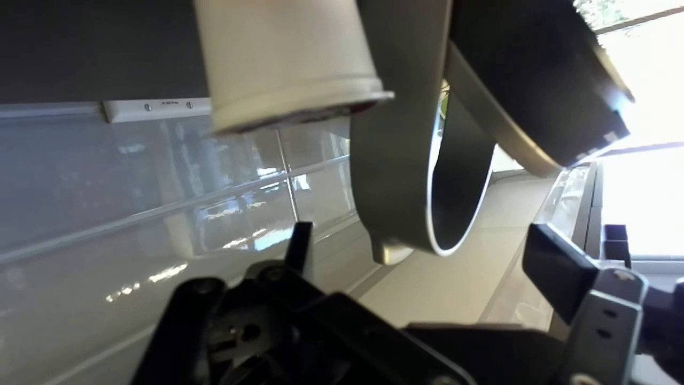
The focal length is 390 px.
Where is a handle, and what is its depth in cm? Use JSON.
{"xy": [398, 181], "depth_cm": 14.4}
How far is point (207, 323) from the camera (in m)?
0.093
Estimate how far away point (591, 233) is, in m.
0.610
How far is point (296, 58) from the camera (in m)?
0.083
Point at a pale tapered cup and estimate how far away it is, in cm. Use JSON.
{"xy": [293, 59], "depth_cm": 8.3}
